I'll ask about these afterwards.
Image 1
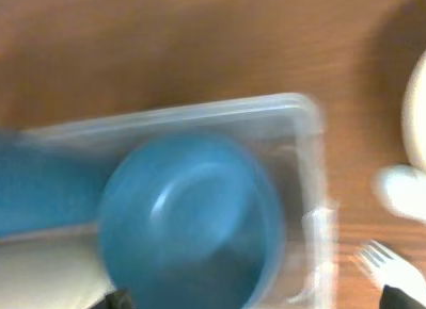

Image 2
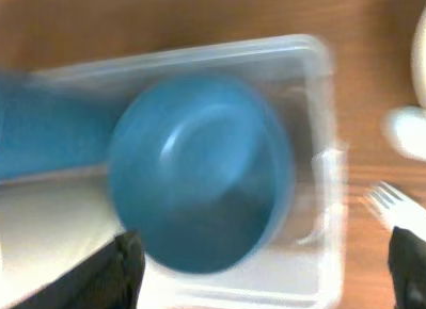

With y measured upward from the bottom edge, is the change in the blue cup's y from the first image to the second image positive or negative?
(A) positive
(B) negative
(A) positive
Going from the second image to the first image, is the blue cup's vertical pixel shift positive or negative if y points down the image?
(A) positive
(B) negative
(A) positive
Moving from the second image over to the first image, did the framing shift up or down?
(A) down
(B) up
(B) up
